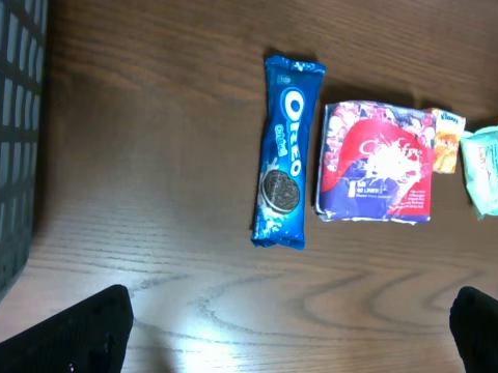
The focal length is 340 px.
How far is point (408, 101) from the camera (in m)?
0.419
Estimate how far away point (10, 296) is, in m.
0.302
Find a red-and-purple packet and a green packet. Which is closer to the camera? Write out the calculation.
Red-and-purple packet: at (377, 148), depth ≈ 34.1 cm
Green packet: at (490, 144), depth ≈ 42.7 cm
Compare the depths: 34.1 < 42.7
Closer to the camera: red-and-purple packet
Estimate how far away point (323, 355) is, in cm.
41.8
